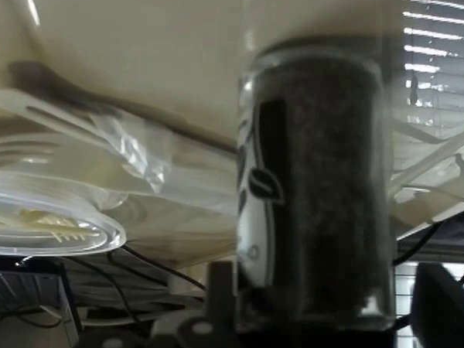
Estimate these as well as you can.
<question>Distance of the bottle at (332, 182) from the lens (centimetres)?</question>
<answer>Approximately 14.3 centimetres.</answer>
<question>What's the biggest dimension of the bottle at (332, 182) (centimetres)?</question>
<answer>Approximately 7.7 centimetres.</answer>
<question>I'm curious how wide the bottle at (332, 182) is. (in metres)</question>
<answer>Approximately 0.040 metres.</answer>
